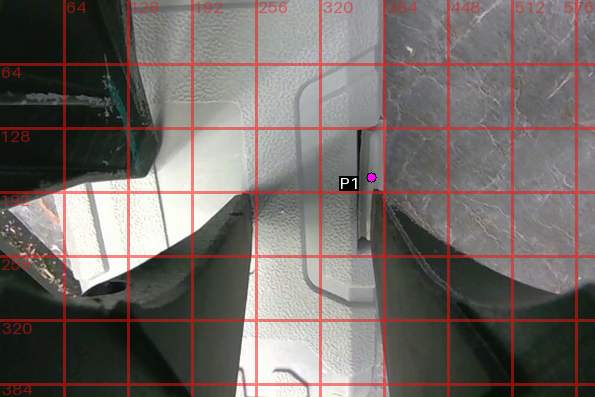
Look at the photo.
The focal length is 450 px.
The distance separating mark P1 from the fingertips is 2.2cm.
